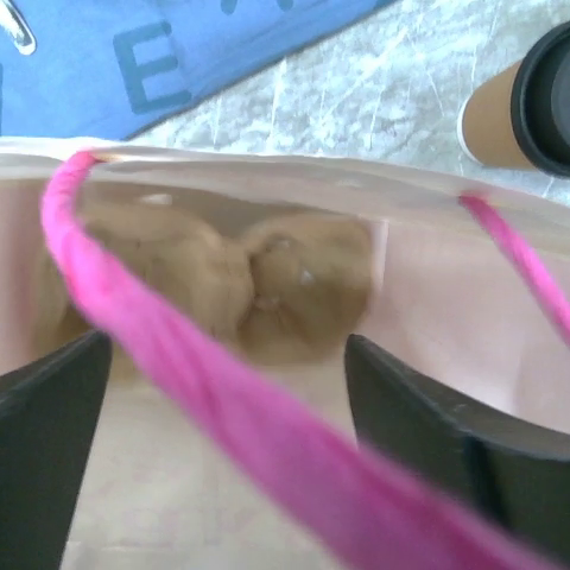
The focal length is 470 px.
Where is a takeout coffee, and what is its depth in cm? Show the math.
Pixel: (549, 115)
Endpoints: (542, 38), (542, 170)
Span in pixels = 170 - 38 = 132 px
Actual span ≈ 7.2 cm
Depth = focal length * actual span / span in pixels = 470 * 7.2 / 132 = 25.6 cm
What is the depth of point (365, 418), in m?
0.125
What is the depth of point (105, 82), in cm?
31.9
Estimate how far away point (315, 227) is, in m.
0.214
